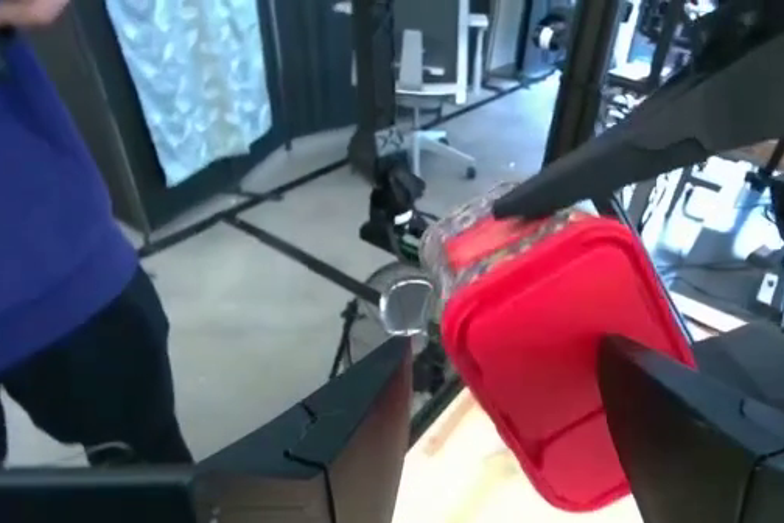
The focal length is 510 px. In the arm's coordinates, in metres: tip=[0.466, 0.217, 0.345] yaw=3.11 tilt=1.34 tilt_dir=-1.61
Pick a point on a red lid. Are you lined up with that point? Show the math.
Red lid: at (574, 293)
Going straight down, the gripper lands at: (516, 363)
Offset right in the picture ≈ 0.011 m
Offset up in the picture ≈ 0.004 m
Picture right, in the arm's axes = (cos(yaw), sin(yaw)) = (cos(3.11), sin(3.11)) = (-1.000, 0.032)
Picture up, in the arm's axes = (-sin(yaw), cos(yaw)) = (-0.032, -1.000)
Move = offset right · picture right + offset up · picture up = 0.011 · (-1.000, 0.032) + 0.004 · (-0.032, -1.000) = (-0.011, -0.004) m
Target = tip + move = (0.466, 0.217) + (-0.011, -0.004) = (0.455, 0.213) m
Distance to move = √((-0.011)² + (-0.004)²) = 0.012 m
Lined up (within 0.02 m)? 0.012 < 0.02, so yes
